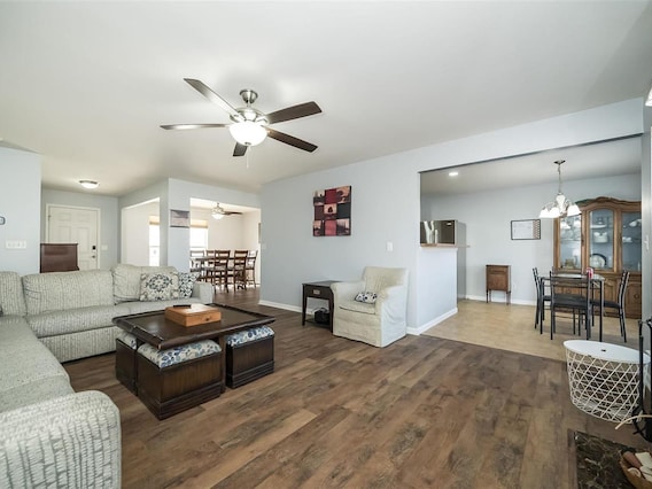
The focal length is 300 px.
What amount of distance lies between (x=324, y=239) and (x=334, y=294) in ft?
4.38

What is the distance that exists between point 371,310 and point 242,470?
221 cm

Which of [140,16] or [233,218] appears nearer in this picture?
[140,16]

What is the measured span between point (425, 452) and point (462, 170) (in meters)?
4.22

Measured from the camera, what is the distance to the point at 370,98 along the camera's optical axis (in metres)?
2.58

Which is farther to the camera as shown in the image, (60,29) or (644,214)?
(644,214)

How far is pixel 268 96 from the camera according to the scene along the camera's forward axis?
97.8 inches

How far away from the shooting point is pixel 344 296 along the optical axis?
12.7 feet

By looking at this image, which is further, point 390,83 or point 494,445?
point 390,83

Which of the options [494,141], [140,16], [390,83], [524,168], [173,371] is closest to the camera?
[140,16]

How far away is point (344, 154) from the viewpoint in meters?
4.09

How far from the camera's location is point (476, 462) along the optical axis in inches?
63.2

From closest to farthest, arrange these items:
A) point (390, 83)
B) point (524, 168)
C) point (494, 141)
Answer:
point (390, 83)
point (494, 141)
point (524, 168)

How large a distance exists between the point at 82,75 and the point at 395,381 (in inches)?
135

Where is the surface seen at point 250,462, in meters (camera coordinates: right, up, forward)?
(-0.39, -1.13, 1.52)

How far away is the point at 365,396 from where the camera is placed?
7.40 feet

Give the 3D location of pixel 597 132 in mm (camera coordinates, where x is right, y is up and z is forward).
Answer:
(2465, 1021, 2853)

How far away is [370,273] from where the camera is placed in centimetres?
417

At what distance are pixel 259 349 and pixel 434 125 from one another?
2.80m

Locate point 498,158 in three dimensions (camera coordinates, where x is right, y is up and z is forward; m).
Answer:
(1.88, 0.94, 3.37)

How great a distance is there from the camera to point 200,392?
208 centimetres

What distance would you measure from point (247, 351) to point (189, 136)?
2491 mm

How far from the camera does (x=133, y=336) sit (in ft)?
7.37
